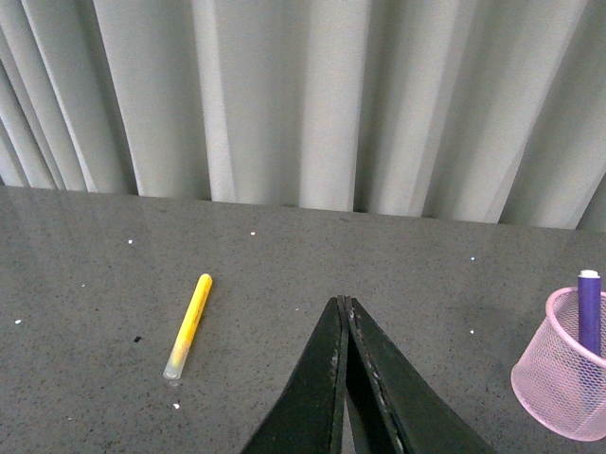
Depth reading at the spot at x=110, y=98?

21.9 inches

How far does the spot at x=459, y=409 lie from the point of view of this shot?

13.0 inches

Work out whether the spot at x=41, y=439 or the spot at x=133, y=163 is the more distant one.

The spot at x=133, y=163

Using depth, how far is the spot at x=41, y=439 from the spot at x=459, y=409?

13.6 inches

